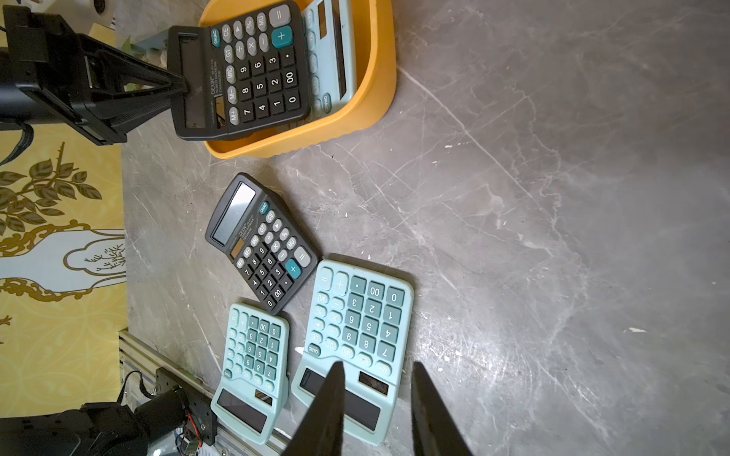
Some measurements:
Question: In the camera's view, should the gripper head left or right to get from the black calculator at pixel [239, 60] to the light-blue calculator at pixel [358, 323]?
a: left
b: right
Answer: b

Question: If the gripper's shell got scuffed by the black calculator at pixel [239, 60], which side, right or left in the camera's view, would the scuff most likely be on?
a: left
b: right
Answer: a

